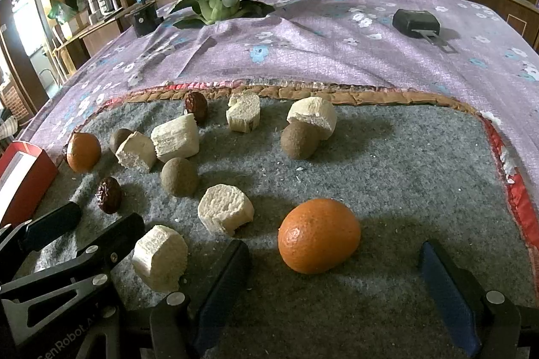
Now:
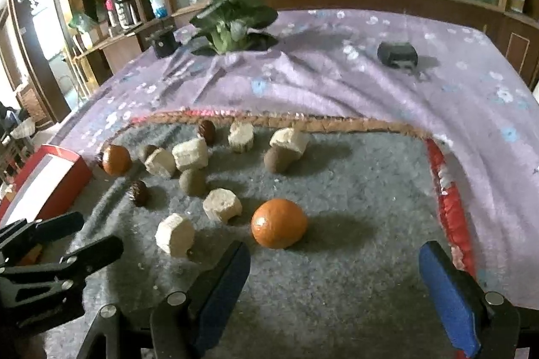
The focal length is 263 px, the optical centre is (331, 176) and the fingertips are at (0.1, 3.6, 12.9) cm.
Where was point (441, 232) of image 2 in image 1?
[517, 230]
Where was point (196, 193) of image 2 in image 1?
[185, 191]
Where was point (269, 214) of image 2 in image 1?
[308, 224]
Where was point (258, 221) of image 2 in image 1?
[289, 234]
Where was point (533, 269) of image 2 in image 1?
out of view
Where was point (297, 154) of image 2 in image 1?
[325, 132]
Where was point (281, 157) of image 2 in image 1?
[306, 137]
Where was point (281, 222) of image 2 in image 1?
[326, 235]
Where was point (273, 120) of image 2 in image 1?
[285, 89]
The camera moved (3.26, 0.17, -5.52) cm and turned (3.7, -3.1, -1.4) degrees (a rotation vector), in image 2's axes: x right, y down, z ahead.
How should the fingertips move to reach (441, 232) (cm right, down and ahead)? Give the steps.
Match in image 1: (517, 230)
Lens distortion: too large to triangulate
Depth by eye ≈ 16.3 cm
Right of the camera ≈ 7.5 cm
Down from the camera ≈ 3.8 cm
Offset = (right, down, depth) - fingertips = (7.5, 3.8, 16.3) - (0.1, 3.6, 12.9) = (7.4, 0.2, 3.4) cm
Between the fingers? no
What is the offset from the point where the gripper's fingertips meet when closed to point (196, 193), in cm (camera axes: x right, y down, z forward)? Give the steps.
Match in image 1: (185, 191)
Lens distortion: large, but it mostly cancels out here
With the camera's turn undone = (185, 191) rotated by (-3.7, 3.1, 1.4) degrees = (202, 204)
Parallax in y = 204 - 193 = 11 px
Pixels from centre = 204 - 176 = 28 px
Depth = (focal length * move down - pixels from centre * move ahead) / parallax = (263 * 0.17 - 28 * (-5.52)) / 11 = (44.71 - (-154.56)) / 11 = 199.27 / 11 = 18.1 cm
Right of the camera ≈ -10.2 cm
Down from the camera ≈ 1.3 cm
Offset = (right, down, depth) - fingertips = (-10.2, 1.3, 18.1) - (0.1, 3.6, 12.9) = (-10.3, -2.3, 5.2) cm
Between the fingers? no
